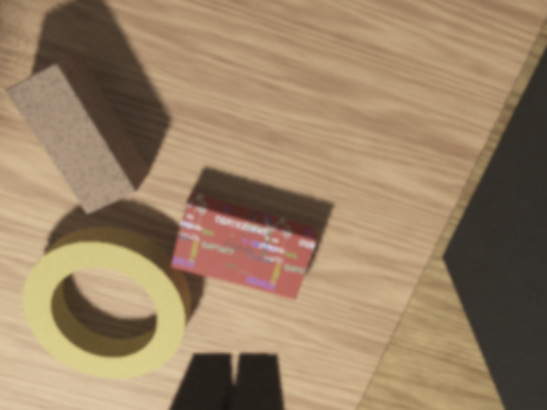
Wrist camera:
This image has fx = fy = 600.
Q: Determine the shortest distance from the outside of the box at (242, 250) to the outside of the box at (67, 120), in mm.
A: 29
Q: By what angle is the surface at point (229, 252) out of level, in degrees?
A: 0
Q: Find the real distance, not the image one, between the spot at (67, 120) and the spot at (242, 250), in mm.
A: 133
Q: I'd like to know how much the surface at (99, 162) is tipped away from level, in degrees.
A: 0
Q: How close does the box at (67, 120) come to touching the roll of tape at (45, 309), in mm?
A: 26
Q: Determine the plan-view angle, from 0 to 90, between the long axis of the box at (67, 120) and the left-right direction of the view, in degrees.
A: 64
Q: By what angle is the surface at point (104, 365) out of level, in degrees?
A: 2
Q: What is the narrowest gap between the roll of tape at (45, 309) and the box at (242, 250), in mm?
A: 5
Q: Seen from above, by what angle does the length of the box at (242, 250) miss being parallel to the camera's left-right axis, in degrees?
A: 16
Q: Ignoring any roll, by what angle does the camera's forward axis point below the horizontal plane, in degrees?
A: 67
